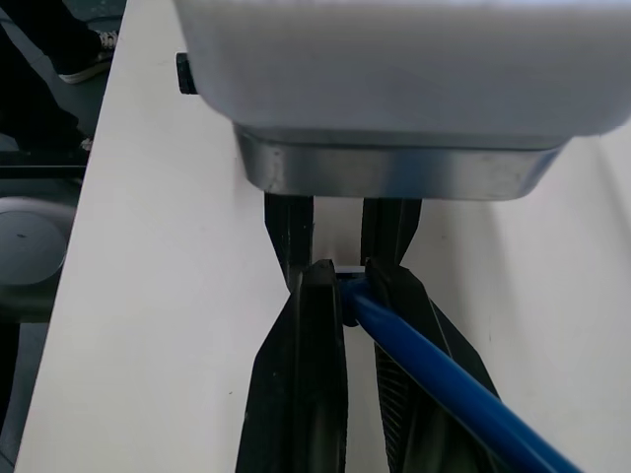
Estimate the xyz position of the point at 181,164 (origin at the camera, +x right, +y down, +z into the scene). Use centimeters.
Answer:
(-5.9, -3.4, 17.9)

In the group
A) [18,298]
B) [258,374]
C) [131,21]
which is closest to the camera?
[258,374]

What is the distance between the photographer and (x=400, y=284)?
0.251 feet

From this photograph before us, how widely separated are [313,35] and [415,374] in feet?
0.16

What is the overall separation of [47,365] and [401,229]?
0.476 feet

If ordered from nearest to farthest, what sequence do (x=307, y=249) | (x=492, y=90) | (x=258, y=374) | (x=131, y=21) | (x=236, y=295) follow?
(x=492, y=90)
(x=258, y=374)
(x=307, y=249)
(x=236, y=295)
(x=131, y=21)

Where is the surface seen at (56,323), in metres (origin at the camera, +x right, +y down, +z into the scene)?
(-0.103, 0.035, 0.157)

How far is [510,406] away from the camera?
0.14 meters

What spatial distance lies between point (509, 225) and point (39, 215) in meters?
0.33

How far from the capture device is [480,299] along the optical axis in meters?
0.16

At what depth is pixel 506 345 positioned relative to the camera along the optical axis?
15.2cm

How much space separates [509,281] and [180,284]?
0.14 meters

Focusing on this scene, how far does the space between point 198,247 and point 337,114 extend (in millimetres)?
132

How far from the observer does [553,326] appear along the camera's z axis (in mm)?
154

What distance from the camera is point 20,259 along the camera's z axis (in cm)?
28.7

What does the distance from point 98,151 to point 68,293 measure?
0.07 meters

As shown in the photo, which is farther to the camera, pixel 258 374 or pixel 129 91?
pixel 129 91

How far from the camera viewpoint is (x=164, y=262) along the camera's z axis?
0.538 ft

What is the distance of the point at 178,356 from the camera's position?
0.15 meters

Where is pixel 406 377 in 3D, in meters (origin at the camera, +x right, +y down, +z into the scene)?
(0.016, 0.023, 0.064)

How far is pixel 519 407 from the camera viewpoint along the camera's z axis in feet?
0.47

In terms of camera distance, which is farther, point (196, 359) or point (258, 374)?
point (196, 359)

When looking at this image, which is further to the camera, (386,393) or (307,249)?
(307,249)
